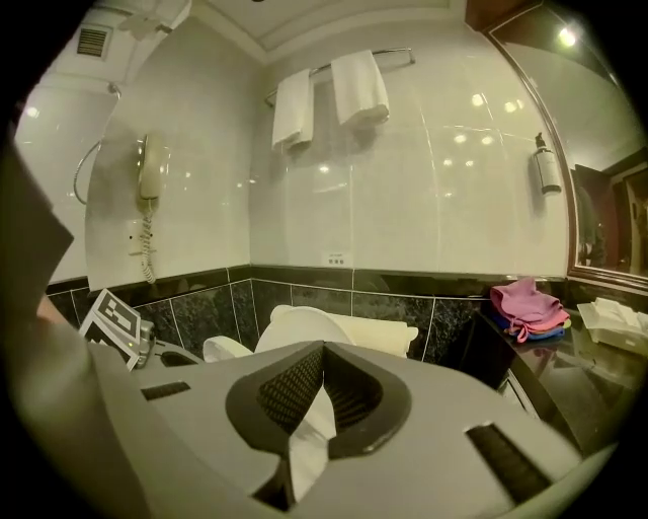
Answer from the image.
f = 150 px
Measured from the camera, the point at (444,285) is 33.7 cm away.
From the lens, the point at (236,237) is about 56.9 cm away.
The z-distance from the camera to the point at (316,304) is 51.3 cm.
The point at (373,125) appears at a camera distance of 34.8 cm.
